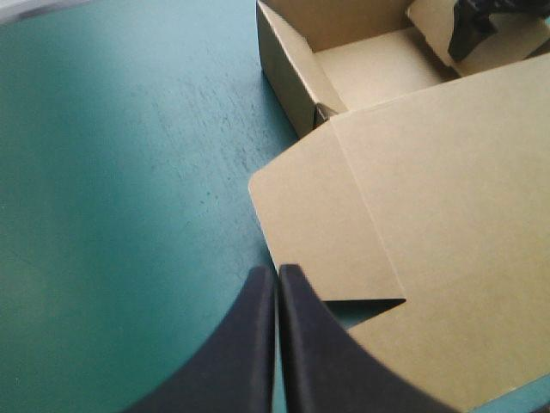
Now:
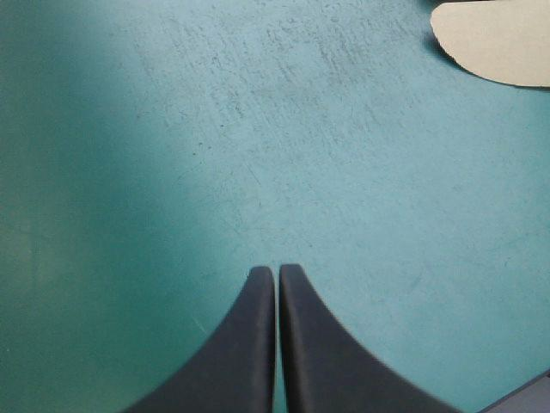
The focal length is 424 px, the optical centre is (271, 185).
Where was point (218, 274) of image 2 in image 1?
[215, 316]
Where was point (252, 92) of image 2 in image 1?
[254, 151]
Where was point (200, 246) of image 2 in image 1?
[200, 289]
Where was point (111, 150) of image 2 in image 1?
[125, 197]
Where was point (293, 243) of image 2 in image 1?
hidden
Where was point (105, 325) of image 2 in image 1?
[107, 359]
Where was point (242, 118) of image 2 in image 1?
[244, 174]
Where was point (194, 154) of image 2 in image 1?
[199, 204]
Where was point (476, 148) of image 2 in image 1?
hidden
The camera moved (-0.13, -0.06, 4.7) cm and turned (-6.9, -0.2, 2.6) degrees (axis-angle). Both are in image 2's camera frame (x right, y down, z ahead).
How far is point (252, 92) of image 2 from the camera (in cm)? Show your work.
In image 1: (254, 151)
Lens distortion: small
Without the rotation = (254, 151) rotated by (6.9, 0.2, -2.6) degrees = (252, 100)
Parallax in y = 100 - 92 = 8 px, too small to triangulate
Depth by eye ~ 46.2 cm
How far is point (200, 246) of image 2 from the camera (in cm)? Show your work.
In image 1: (200, 289)
Lens distortion: small
Without the rotation = (200, 289) rotated by (6.9, 0.2, -2.6) degrees = (207, 239)
Parallax in x = 207 - 200 = 7 px, too small to triangulate
Depth by eye ~ 38.7 cm
